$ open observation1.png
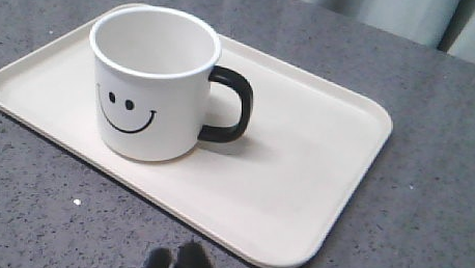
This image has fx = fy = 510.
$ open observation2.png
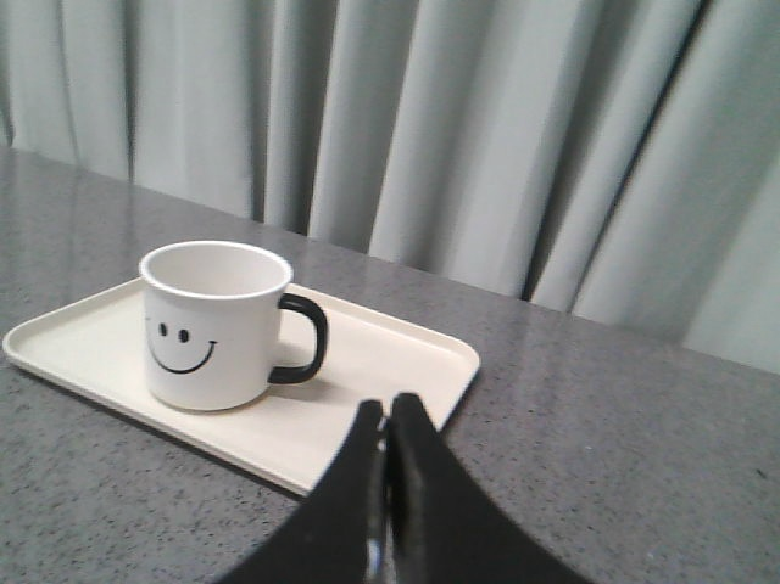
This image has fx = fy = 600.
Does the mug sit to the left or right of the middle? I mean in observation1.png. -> left
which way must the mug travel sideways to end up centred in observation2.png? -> right
